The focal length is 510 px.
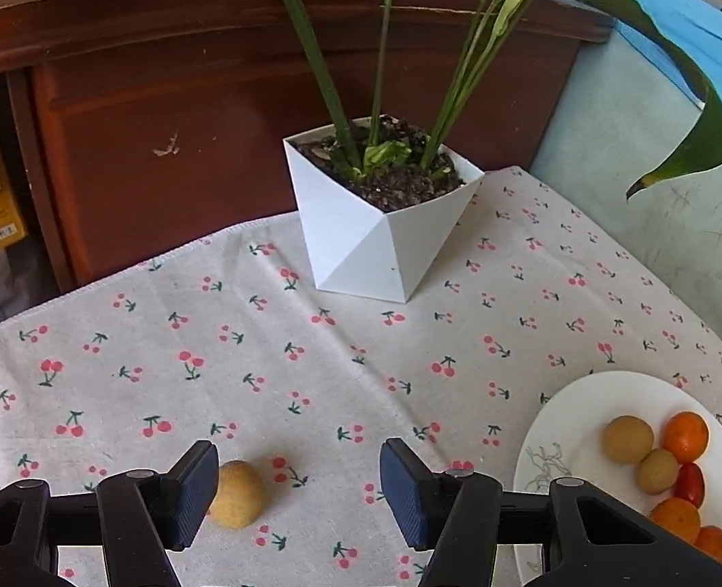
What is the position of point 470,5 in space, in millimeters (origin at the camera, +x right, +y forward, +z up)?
(72, 275, 179)

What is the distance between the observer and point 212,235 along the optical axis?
1.019 feet

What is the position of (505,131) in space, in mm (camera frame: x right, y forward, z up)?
(133, 432, 146)

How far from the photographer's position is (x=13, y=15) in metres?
0.141

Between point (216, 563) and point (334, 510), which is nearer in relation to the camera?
point (216, 563)

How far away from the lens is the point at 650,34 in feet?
0.372

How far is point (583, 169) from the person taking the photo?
474mm

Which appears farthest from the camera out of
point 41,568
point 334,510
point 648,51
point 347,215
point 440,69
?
point 648,51

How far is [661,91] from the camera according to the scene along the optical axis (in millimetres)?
374

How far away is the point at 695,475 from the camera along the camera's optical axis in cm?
23.8

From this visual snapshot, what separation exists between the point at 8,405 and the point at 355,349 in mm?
191

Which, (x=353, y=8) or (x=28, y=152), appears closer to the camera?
(x=28, y=152)

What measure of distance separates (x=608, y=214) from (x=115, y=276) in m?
0.445

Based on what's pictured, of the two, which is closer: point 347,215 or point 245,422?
point 245,422

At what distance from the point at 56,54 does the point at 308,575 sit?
9.68 inches

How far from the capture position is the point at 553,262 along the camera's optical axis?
1.244 ft

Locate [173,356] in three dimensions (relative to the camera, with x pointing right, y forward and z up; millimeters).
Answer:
(-99, 256, -33)

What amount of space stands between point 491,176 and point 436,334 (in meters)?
0.206

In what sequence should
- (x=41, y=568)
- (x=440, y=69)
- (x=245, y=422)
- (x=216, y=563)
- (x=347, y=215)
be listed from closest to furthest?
(x=41, y=568) → (x=216, y=563) → (x=245, y=422) → (x=347, y=215) → (x=440, y=69)

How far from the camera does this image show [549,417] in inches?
10.18

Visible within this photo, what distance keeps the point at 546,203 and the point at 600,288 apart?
108mm

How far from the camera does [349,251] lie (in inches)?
10.73

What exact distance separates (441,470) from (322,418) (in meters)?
0.065
